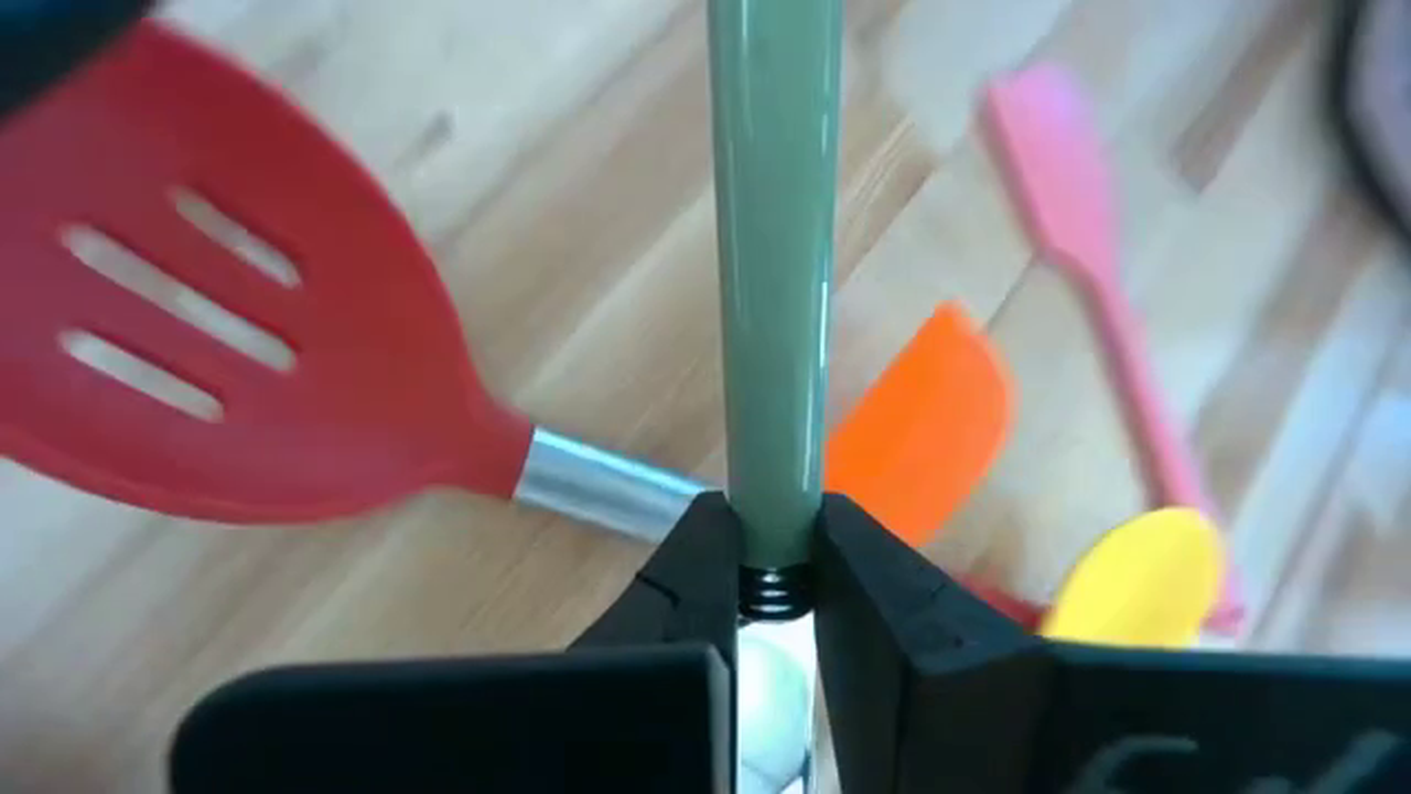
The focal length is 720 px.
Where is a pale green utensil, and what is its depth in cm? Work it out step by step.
Position in the image: (772, 265)
Edges: (722, 309), (827, 309)
Size in the image = 827 − 722 = 105 px
Actual size ≈ 1.2 cm
Distance = focal length × actual size ÷ size in the image = 720 × 1.2 ÷ 105 = 8.2 cm
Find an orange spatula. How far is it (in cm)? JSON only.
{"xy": [938, 420], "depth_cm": 16.4}
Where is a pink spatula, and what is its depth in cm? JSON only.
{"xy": [1081, 245], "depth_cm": 23.1}
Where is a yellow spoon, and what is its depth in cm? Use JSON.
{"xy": [1136, 578], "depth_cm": 19.4}
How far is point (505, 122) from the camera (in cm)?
15.9
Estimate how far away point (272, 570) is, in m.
0.139
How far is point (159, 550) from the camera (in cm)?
13.2
